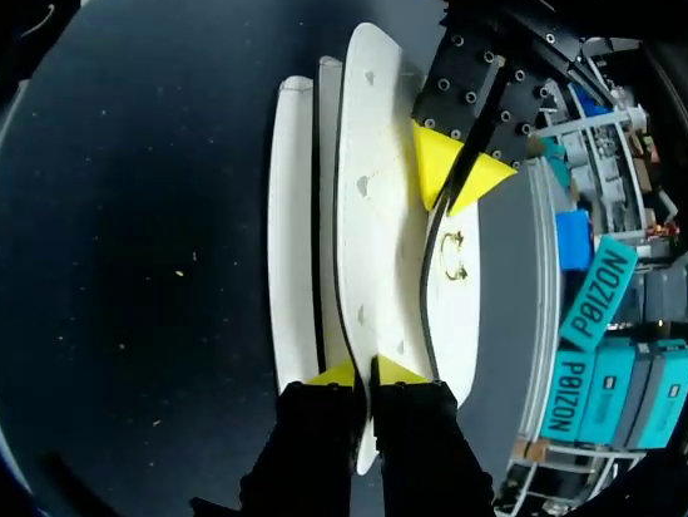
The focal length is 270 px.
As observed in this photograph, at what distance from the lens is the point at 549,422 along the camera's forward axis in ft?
1.935

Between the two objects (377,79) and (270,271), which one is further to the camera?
(270,271)

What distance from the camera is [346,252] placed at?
3.67 inches

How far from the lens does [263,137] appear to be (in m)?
0.133

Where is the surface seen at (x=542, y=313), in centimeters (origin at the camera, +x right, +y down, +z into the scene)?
(62.5, 17.8, 66.2)

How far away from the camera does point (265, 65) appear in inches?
5.15

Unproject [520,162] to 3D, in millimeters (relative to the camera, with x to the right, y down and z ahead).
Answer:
(78, -44, 94)

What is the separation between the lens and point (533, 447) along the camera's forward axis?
0.604m

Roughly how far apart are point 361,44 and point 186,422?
0.194 m

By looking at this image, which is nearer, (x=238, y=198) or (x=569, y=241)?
(x=238, y=198)

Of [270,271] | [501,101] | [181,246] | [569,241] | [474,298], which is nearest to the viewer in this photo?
[501,101]

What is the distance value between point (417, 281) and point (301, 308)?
63mm

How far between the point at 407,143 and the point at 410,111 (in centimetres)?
1.8

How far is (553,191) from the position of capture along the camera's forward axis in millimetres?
681

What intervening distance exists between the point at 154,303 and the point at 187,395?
0.047 metres

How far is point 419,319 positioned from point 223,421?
0.116 metres

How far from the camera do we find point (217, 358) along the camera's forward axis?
0.112m

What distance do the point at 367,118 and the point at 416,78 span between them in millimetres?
50

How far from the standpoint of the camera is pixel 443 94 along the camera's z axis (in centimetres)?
8.5

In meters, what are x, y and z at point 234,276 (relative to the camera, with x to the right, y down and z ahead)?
(-0.053, 0.009, 0.122)

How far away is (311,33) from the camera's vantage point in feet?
0.494

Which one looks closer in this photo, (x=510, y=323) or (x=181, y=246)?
(x=181, y=246)

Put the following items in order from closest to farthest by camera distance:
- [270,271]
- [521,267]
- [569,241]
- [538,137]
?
1. [270,271]
2. [521,267]
3. [569,241]
4. [538,137]
